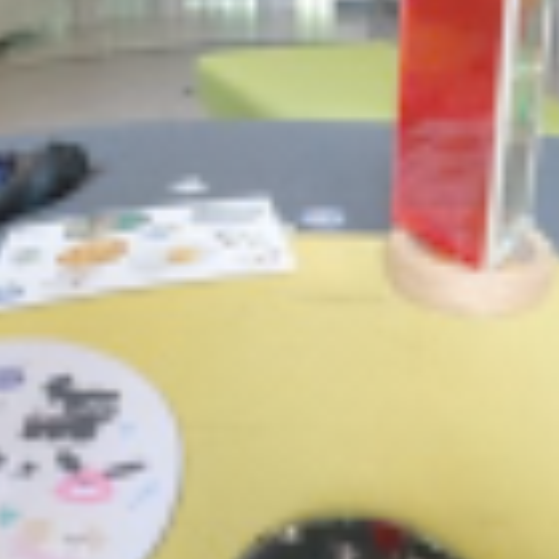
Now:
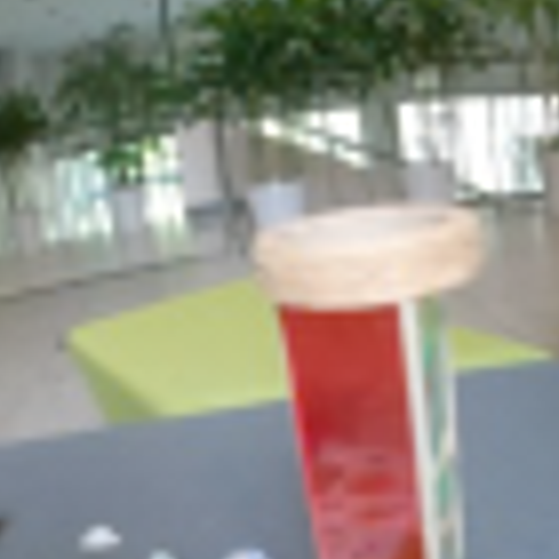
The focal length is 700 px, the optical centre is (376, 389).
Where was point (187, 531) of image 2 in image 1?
[275, 190]
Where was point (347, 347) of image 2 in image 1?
out of view
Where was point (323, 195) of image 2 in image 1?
hidden
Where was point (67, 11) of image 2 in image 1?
out of view
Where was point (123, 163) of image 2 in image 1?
out of view
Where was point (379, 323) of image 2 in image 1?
out of view
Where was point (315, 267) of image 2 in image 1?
out of view
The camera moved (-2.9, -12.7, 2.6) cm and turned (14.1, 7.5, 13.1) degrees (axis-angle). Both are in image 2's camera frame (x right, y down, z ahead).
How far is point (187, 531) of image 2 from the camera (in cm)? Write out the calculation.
In image 1: (275, 190)
Lens distortion: too large to triangulate
Estimated depth ≈ 63.4 cm
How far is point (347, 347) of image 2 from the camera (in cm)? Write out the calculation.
In image 1: out of view, so can't triangulate
Estimated depth ≈ 30.4 cm
